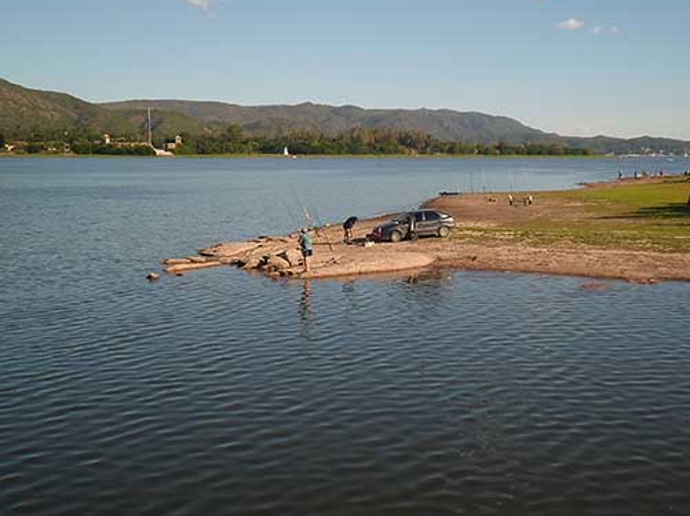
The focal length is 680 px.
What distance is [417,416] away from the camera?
17173mm

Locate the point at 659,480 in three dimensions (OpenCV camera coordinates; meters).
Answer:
(6.35, 4.52, 13.50)

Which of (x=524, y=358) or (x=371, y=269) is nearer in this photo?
(x=524, y=358)

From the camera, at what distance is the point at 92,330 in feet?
87.5

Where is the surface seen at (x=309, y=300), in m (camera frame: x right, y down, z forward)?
(-1.59, 1.94, 31.50)

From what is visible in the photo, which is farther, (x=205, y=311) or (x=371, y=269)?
(x=371, y=269)

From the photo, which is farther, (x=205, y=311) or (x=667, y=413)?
(x=205, y=311)

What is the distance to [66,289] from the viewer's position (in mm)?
34864

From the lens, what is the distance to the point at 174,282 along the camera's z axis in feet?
120

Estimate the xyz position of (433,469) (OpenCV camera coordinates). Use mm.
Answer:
(1860, 4443, 14353)

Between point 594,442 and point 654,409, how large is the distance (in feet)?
9.55

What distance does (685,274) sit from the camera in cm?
3397

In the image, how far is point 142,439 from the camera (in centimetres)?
1655

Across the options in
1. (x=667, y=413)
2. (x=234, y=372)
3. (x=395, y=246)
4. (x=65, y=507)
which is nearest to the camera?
(x=65, y=507)

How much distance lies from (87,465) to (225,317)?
44.3ft

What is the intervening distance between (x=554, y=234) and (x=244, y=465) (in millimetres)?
38913

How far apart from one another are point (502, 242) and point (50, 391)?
32867mm

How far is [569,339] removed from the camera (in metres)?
23.6

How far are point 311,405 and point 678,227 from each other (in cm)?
4170

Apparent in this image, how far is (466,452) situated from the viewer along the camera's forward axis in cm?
1514

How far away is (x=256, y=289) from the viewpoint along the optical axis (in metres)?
34.5

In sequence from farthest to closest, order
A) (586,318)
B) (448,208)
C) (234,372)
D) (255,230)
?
(448,208), (255,230), (586,318), (234,372)

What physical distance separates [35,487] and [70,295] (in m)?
20.5
